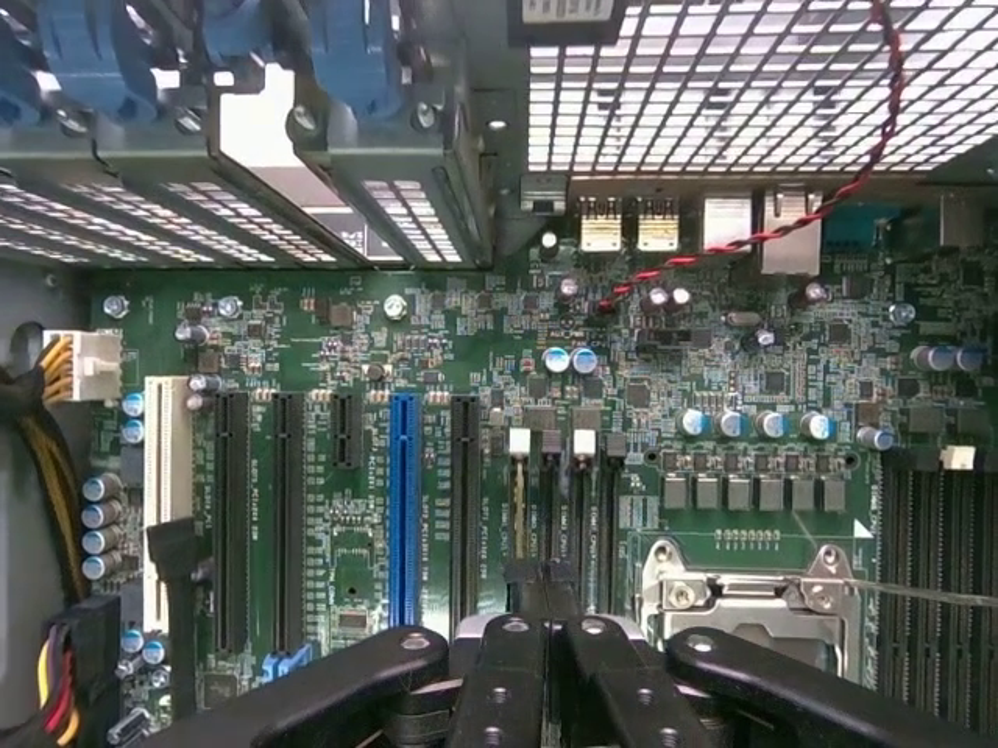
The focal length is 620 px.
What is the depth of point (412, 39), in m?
0.097
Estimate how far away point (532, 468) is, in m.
0.208
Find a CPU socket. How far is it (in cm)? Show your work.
Pixel: (749, 585)
Edge pixels: (641, 579), (861, 615)
Apparent size = sqrt((861 - 641)**2 + (615 - 579)**2) = 223 px
Actual size ~ 7.4 cm
Depth = focal length * actual size / apparent size = 620 * 7.4 / 223 = 20.6 cm
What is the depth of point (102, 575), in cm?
21.0
